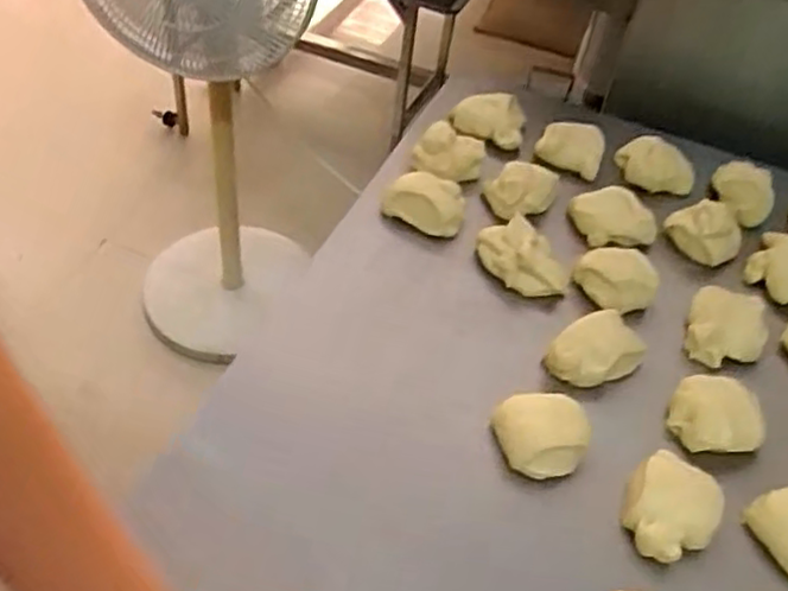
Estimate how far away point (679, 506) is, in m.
0.515
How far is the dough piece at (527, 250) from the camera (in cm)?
68.2
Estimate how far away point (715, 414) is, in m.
0.565
